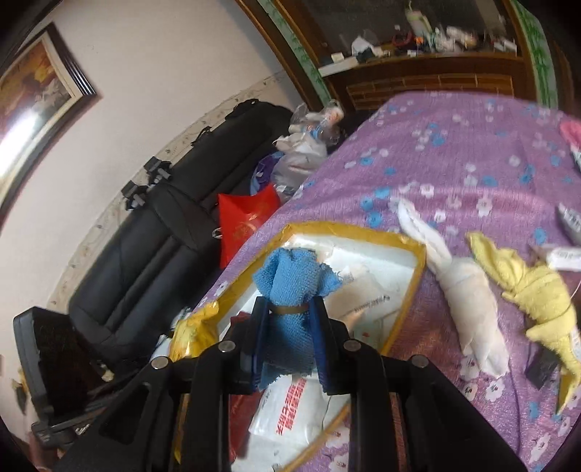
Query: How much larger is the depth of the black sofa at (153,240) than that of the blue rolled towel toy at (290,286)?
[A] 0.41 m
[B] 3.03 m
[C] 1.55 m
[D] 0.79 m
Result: [D] 0.79 m
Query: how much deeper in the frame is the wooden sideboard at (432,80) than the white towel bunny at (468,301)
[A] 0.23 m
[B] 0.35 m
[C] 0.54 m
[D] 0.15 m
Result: [C] 0.54 m
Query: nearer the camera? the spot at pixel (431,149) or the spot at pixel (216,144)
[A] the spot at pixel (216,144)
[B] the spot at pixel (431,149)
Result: [B] the spot at pixel (431,149)
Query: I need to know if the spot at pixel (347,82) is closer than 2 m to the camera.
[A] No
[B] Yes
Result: [B] Yes
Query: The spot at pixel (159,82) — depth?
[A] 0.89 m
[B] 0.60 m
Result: [A] 0.89 m
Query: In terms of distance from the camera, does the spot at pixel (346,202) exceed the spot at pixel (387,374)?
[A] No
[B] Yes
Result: [B] Yes
